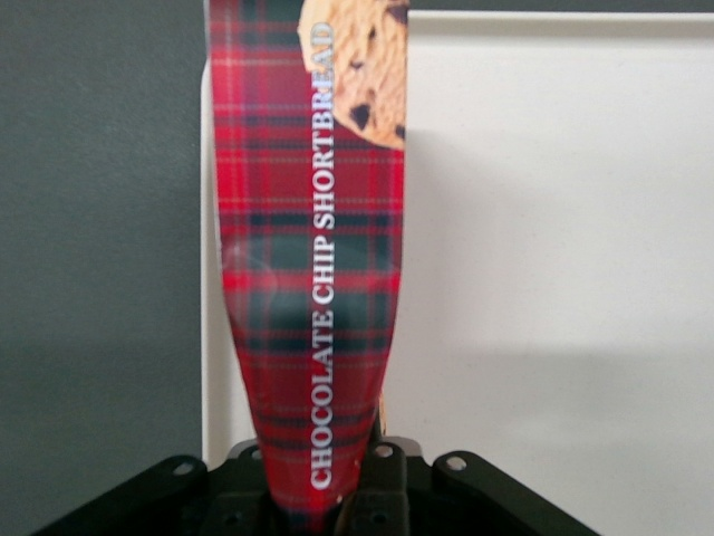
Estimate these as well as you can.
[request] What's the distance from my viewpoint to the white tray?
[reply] Approximately 20.4 centimeters.
